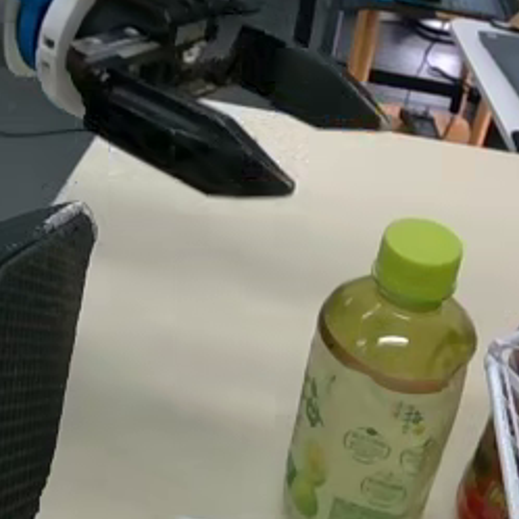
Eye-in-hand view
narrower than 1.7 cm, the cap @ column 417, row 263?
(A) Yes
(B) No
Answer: B
